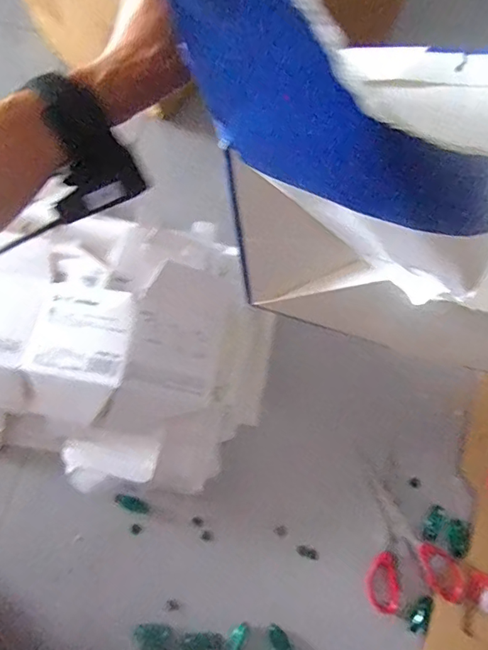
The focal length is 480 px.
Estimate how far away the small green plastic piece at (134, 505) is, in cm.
49.6
